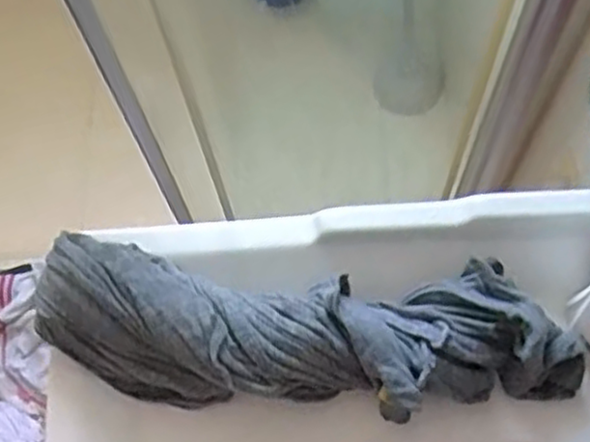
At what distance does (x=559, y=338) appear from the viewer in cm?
49.6

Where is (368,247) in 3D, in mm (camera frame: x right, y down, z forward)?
(55, 20, 547)

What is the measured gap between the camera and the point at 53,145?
176.3 centimetres

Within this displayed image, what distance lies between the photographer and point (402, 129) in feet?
4.76

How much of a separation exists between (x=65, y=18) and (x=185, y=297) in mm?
1348

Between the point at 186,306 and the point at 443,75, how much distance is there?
3.404ft

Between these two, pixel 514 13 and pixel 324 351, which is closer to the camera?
pixel 324 351

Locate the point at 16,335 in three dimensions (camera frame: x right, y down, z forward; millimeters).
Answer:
(-466, 192, 1257)

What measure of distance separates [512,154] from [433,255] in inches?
15.65

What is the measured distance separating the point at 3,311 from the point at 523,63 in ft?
3.06

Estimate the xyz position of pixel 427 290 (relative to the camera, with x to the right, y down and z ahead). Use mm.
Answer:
(93, 48, 513)

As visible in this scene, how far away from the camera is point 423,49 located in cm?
139.0

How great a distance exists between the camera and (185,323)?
0.47 meters

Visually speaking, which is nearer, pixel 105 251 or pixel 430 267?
pixel 105 251

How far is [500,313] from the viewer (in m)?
0.49

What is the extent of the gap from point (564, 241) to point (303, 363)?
0.695 ft

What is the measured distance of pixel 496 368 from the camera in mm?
501

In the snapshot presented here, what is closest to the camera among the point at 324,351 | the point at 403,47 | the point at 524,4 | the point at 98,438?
the point at 324,351

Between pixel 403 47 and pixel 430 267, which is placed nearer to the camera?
pixel 430 267

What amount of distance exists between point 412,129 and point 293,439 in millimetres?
1014

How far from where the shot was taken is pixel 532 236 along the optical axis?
1.751 ft

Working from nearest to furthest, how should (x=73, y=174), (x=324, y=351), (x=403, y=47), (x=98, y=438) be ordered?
(x=324, y=351), (x=98, y=438), (x=403, y=47), (x=73, y=174)

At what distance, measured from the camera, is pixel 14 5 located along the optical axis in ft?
5.45
